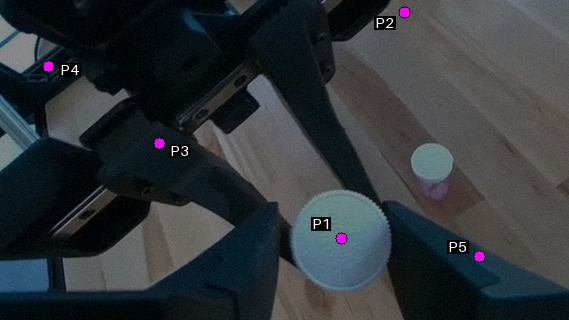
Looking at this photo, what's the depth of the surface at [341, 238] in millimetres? Roughly 95 millimeters.
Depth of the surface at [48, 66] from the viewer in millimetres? Roughly 552 millimeters.
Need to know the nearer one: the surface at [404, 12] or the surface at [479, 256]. The surface at [479, 256].
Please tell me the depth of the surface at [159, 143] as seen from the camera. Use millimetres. Roughly 133 millimeters.
